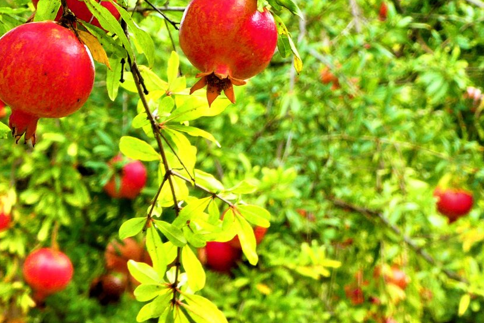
Give the depth of the unripe pomegranate located at (39, 74) relative to the camera. (Unit: centimetres) Digits only.
65.5
